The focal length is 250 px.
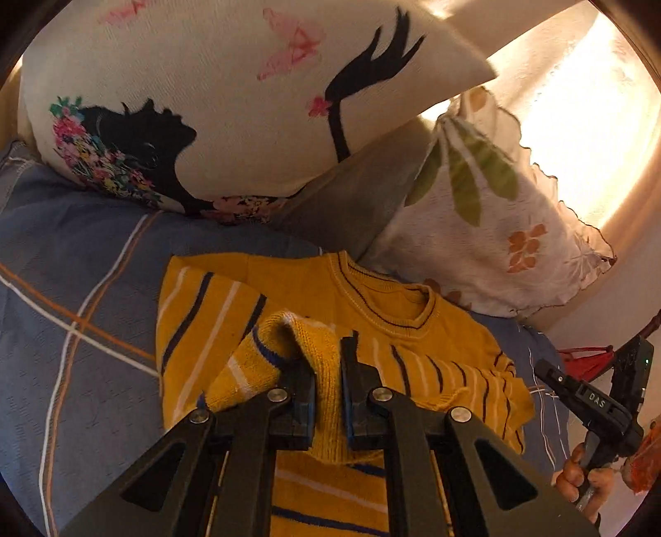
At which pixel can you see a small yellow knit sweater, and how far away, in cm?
(384,314), 24.4 cm

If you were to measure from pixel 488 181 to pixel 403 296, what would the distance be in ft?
0.502

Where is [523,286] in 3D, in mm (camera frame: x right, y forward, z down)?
(292, 300, 13)

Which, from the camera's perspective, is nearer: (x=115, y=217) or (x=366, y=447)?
(x=366, y=447)

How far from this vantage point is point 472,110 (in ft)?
0.502

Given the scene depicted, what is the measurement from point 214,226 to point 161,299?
0.300 ft

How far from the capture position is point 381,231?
0.291m

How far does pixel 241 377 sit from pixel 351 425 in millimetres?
55

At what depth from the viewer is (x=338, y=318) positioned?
211 mm

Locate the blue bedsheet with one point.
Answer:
(74, 298)

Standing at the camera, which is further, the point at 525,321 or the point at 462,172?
the point at 525,321

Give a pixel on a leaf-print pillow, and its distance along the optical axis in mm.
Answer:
(495, 214), 215 mm

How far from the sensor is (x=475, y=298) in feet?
1.112

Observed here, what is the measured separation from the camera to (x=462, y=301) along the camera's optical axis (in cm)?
34.4

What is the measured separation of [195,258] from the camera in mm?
185

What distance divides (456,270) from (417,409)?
26.9 centimetres

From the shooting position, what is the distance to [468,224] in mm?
233

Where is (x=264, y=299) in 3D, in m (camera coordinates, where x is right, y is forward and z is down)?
(-0.046, 0.176, 0.015)

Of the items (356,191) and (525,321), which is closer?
(356,191)

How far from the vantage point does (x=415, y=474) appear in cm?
4.5
